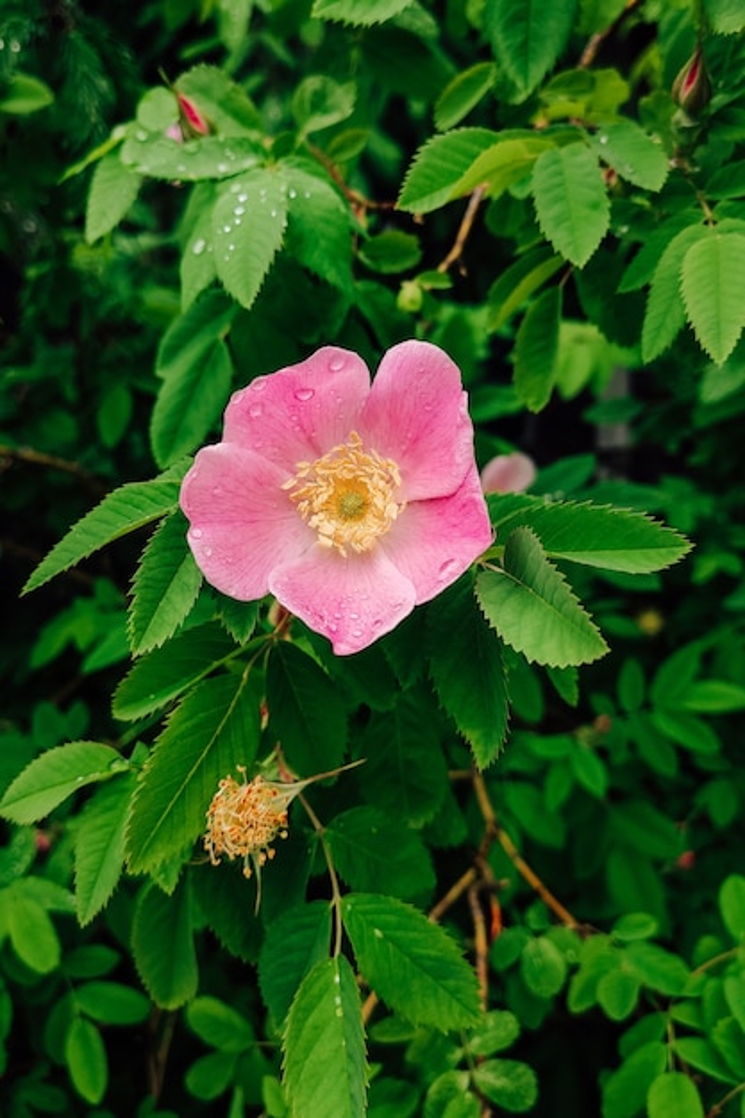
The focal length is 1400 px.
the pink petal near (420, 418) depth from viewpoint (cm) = 26
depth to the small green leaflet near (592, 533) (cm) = 25
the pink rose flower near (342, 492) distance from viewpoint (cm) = 27
